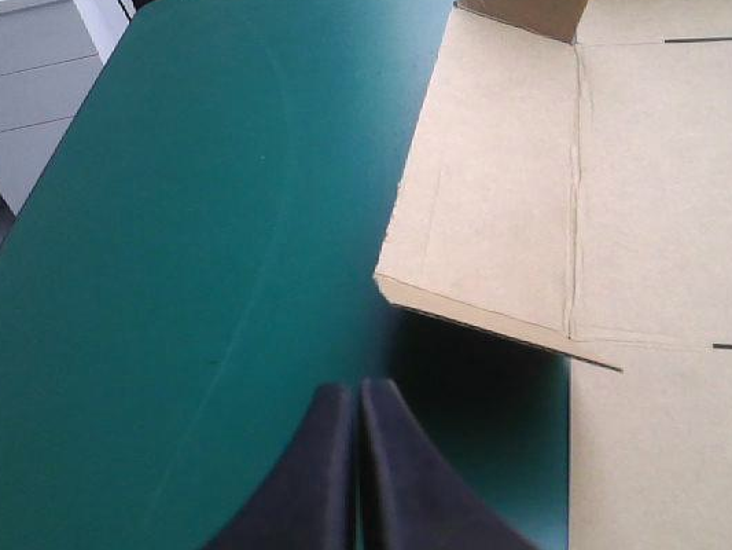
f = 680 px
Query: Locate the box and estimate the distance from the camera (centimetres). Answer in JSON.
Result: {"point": [657, 179], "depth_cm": 38.1}
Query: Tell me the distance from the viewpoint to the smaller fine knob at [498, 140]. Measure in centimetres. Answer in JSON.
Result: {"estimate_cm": null}
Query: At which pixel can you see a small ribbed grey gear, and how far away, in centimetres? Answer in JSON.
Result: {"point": null, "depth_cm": null}
